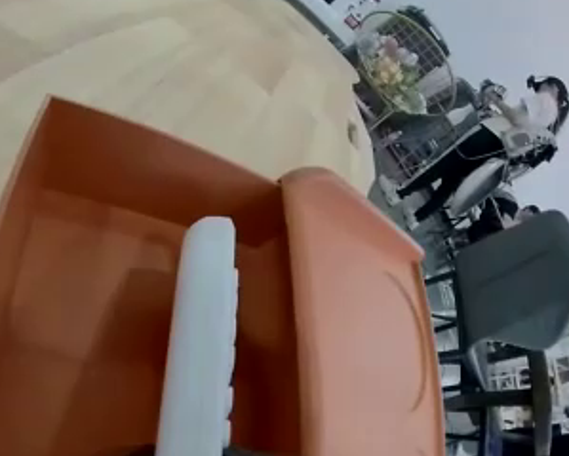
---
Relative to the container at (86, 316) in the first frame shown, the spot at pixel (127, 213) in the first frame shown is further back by 3.6 centimeters.
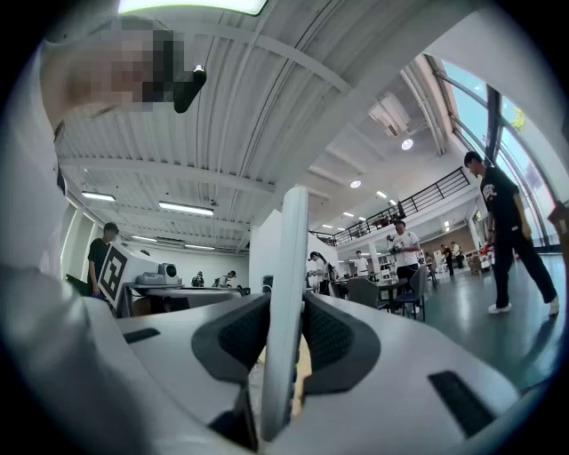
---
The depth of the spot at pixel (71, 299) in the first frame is 9.9 centimeters.
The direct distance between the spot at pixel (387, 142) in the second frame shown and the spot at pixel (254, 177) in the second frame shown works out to 573.6 centimeters.
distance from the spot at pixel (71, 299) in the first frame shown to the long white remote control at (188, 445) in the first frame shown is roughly 8.3 centimeters
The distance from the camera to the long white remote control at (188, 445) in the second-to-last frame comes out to 6.5 centimeters.
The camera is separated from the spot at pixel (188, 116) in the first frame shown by 23.3 centimeters.
